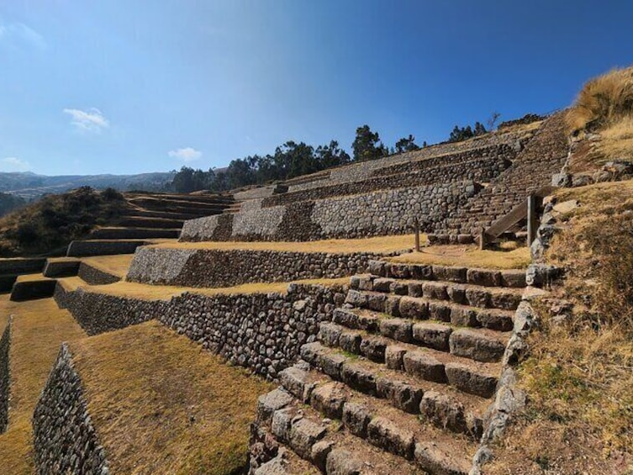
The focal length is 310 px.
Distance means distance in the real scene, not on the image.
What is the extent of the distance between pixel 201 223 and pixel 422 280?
19.9 metres

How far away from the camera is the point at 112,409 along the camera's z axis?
20.9ft

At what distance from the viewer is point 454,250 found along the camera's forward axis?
671 centimetres

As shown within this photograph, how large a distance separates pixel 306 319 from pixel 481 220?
19.3ft

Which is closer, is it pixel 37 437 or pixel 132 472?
pixel 132 472

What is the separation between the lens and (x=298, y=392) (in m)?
4.07

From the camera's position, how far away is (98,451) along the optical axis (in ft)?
17.9

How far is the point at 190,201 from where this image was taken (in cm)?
5113

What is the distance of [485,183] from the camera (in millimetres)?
11992

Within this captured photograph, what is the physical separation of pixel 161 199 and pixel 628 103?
54167 millimetres

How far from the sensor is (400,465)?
280 cm

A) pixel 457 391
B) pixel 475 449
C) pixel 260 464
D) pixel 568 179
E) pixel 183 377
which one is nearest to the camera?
pixel 475 449

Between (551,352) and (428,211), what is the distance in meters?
9.12

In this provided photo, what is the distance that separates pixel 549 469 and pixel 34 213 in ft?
175

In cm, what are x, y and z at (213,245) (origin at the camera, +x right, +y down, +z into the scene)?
(-574, 42, 1752)

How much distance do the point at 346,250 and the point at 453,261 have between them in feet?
14.8

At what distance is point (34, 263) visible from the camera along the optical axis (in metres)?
31.4

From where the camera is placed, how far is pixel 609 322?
2.89m

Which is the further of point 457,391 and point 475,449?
point 457,391

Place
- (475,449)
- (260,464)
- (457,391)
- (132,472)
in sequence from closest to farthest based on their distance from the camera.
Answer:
(475,449) → (457,391) → (260,464) → (132,472)

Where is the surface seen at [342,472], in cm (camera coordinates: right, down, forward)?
(24, 215, 288)

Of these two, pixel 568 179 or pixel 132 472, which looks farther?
pixel 568 179

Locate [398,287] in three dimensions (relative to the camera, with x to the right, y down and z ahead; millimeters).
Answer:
(1309, 803, 5017)
